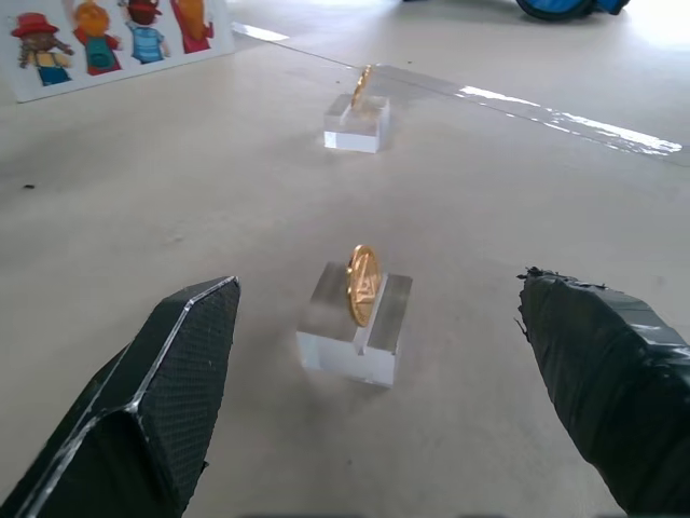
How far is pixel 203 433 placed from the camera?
7.6 centimetres

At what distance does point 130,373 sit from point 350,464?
0.065 meters

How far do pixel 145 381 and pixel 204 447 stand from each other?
23 millimetres

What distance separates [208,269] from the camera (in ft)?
0.531

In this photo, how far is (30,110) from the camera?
0.278 m

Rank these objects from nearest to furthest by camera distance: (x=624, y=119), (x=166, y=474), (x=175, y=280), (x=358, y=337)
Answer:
1. (x=166, y=474)
2. (x=358, y=337)
3. (x=175, y=280)
4. (x=624, y=119)

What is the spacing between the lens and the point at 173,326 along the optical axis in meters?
0.071

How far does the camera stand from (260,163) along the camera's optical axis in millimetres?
220

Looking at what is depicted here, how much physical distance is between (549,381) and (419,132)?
7.26 inches

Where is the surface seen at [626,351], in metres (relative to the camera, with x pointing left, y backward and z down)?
(-0.045, -0.066, 0.014)

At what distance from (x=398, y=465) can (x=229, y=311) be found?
57mm

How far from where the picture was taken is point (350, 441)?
111 mm

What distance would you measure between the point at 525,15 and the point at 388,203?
36.0 centimetres

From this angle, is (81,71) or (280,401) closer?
(280,401)

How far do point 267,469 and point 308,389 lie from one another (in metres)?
0.026

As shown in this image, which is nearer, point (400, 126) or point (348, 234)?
point (348, 234)

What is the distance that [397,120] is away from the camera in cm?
25.4

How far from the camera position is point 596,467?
0.071 meters

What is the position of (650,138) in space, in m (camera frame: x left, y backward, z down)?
(-0.173, -0.233, -0.067)

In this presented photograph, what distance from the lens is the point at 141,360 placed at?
0.212ft

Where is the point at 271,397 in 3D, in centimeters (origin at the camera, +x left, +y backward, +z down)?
(1.9, -12.0, 3.9)

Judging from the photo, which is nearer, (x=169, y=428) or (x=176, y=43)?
(x=169, y=428)

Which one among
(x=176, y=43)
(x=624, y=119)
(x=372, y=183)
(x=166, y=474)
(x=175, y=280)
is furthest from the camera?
(x=176, y=43)
